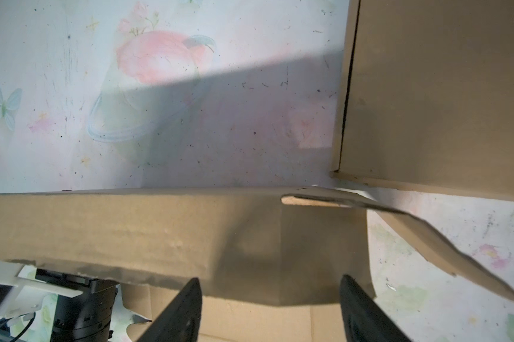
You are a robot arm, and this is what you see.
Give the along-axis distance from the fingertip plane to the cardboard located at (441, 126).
Looks like 108 mm.
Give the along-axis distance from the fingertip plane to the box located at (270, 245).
Looks like 7 mm.
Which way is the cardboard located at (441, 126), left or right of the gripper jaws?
Right, that's it.
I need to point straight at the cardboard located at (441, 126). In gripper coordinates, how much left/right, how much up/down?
Move 152 mm right and 43 mm up.
